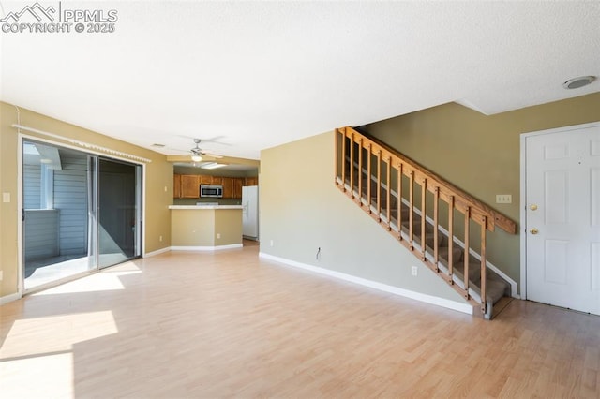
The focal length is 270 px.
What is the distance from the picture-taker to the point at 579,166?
293 cm

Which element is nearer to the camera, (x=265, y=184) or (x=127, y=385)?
(x=127, y=385)

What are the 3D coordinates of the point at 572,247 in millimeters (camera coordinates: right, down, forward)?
(2996, 531, 2969)

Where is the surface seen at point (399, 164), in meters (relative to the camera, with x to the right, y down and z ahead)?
(1.27, -0.45, 3.44)

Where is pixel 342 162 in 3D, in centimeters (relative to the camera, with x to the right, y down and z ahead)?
(67, -59, 427)

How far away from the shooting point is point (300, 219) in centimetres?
493

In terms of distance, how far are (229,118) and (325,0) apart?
7.92 feet

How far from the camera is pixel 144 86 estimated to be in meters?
2.64

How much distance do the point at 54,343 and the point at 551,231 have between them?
5058 millimetres

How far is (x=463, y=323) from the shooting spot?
2.66m

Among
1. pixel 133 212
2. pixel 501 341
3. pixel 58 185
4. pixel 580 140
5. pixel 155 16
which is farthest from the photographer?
pixel 133 212

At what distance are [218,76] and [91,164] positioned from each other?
11.4 ft

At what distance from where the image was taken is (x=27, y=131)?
10.8ft

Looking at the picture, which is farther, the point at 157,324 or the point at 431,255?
the point at 431,255

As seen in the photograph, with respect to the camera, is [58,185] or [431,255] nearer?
[431,255]

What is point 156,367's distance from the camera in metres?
1.92

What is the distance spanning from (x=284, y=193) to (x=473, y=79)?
3.53m

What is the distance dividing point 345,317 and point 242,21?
2.71 meters

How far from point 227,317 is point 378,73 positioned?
8.99 feet

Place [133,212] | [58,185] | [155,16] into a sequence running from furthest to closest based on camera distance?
[133,212]
[58,185]
[155,16]

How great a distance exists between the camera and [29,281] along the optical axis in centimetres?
354

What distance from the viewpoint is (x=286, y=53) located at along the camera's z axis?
2.04 metres

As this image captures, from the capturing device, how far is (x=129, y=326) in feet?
8.34
